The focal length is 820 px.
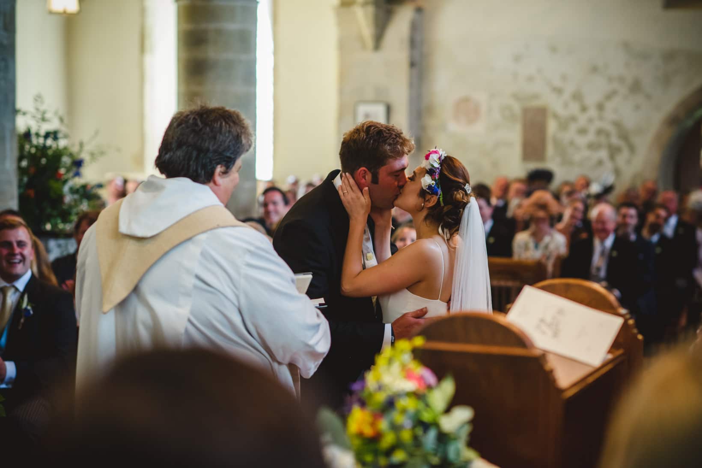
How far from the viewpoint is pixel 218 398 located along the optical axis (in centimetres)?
67

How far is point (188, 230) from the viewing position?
6.73 ft

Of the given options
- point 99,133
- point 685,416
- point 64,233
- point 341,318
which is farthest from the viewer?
point 99,133

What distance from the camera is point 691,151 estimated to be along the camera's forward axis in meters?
13.7

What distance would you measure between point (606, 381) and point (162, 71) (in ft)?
46.4

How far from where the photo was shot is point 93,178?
15.2 m

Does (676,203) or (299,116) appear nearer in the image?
(676,203)

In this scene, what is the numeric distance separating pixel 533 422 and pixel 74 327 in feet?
9.42

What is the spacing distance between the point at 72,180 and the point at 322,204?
16.1 ft

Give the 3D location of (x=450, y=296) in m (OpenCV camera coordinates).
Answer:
(0.37, 0.23, 3.01)

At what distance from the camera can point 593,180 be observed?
1322 cm

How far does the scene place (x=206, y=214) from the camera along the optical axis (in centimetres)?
208

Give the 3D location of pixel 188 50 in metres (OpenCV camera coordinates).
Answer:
(-1.37, -1.55, 6.88)

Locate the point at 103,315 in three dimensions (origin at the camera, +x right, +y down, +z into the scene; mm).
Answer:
(-636, 209, 2100)

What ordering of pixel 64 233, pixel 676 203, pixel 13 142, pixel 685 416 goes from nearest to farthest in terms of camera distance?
pixel 685 416 → pixel 13 142 → pixel 64 233 → pixel 676 203

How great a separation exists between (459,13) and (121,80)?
251 inches

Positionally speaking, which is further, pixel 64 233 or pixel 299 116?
pixel 299 116

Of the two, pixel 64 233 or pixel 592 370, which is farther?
pixel 64 233

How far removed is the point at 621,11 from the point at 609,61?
0.79 meters

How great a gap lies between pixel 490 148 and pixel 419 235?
10810mm

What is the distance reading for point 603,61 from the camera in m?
13.1

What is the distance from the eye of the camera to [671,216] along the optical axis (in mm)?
9406

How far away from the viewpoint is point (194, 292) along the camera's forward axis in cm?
204
